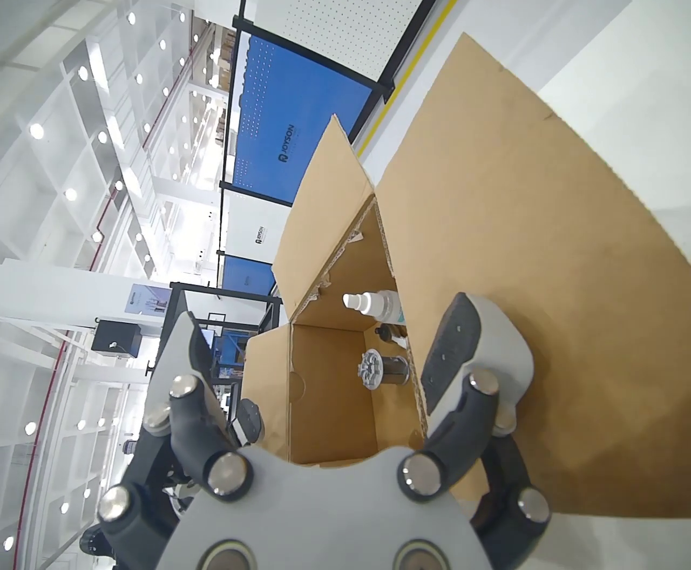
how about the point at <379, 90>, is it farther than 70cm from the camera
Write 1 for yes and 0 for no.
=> 1
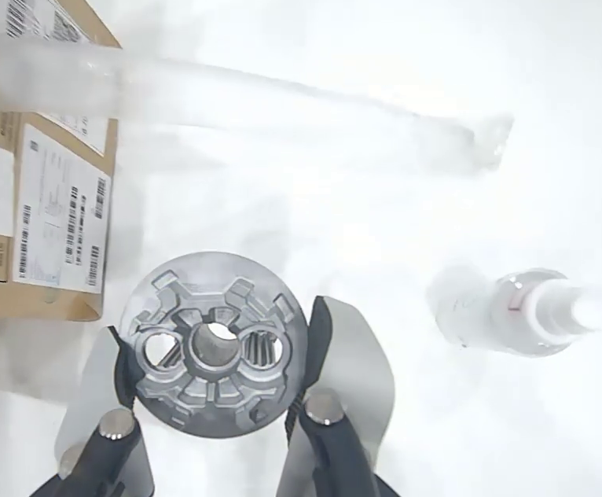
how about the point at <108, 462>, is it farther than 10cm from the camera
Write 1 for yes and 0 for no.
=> 0
